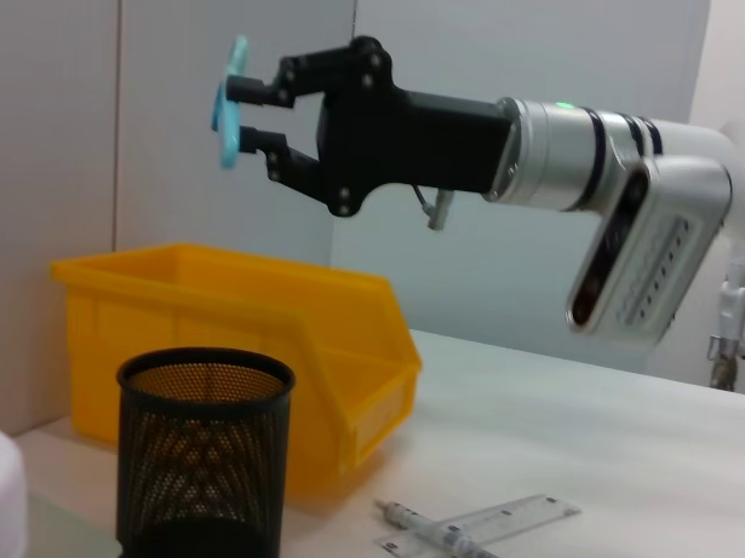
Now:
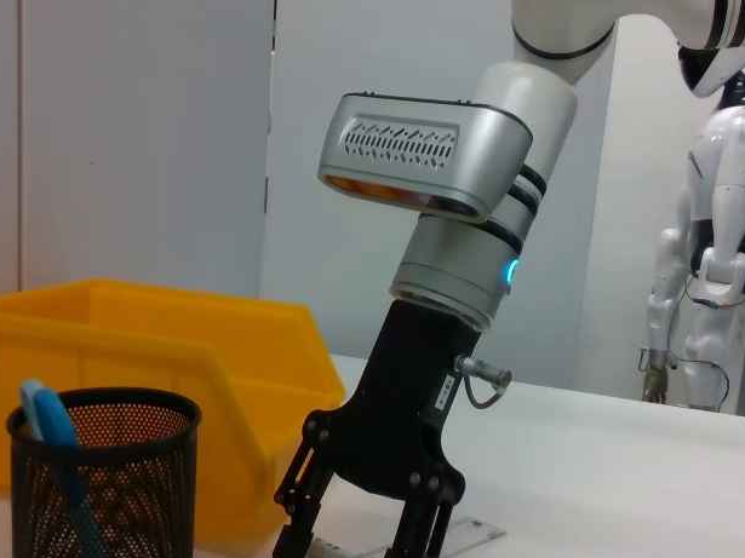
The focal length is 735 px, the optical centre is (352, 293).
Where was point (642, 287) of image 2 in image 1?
[718, 273]
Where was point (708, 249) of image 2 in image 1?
out of view
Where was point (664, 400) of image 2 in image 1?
[733, 389]
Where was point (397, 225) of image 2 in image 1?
[473, 200]
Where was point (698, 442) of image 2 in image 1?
out of view
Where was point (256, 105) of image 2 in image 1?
hidden
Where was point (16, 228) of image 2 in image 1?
[113, 190]
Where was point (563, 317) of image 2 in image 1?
hidden
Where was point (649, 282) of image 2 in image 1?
[724, 269]
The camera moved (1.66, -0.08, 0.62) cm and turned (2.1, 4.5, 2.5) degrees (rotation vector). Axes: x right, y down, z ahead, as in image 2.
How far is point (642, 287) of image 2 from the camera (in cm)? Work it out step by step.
Same point in image 1: (718, 273)
Lens distortion: small
With the camera's turn undone = (718, 273) rotated by (-2.1, -4.5, -2.5) degrees = (648, 286)
Shift in x = 648 - 642 = 6 px, too small to triangulate
Estimated depth: about 246.5 cm
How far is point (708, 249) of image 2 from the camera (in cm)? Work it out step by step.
Same point in image 1: out of view, so can't triangulate
Estimated depth: about 177.1 cm
